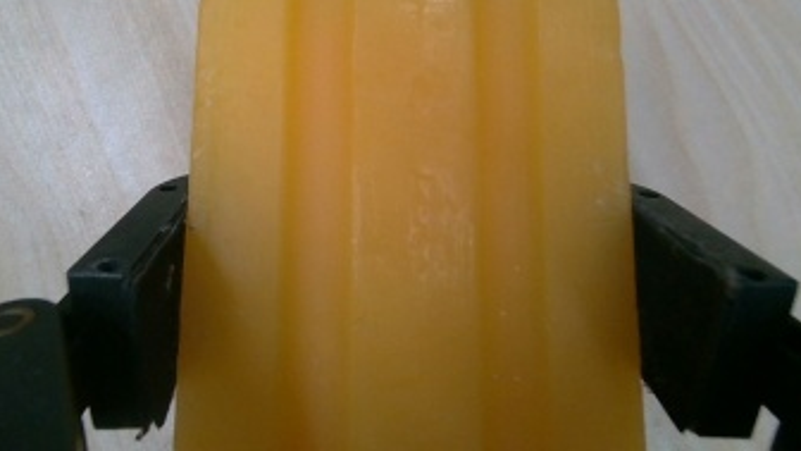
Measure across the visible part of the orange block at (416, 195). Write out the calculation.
Real size ≈ 6.6 cm
Edge pixels: (189, 195), (628, 195)
Size in pixels = 628 - 189 = 439 px
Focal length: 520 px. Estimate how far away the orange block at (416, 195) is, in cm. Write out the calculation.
Depth = focal length × real size / size in pixels = 520 × 6.6 / 439 = 7.8 cm
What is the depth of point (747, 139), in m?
0.144
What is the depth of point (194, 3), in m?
0.145
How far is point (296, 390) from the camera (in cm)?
7.4
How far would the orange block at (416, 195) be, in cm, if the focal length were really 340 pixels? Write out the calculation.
Depth = focal length × real size / size in pixels = 340 × 6.6 / 439 = 5.1 cm
